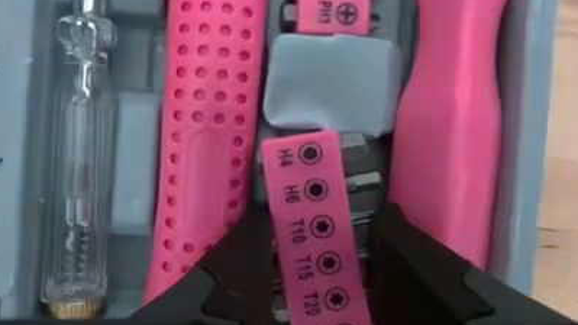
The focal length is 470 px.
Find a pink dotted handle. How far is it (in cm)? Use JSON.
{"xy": [204, 81], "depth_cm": 9.4}
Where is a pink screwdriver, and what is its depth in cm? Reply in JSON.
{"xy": [452, 109], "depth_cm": 9.1}
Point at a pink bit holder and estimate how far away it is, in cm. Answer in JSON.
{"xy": [312, 247], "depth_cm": 9.6}
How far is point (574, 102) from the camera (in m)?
0.128
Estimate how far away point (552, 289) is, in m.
0.129
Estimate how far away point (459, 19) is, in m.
0.093
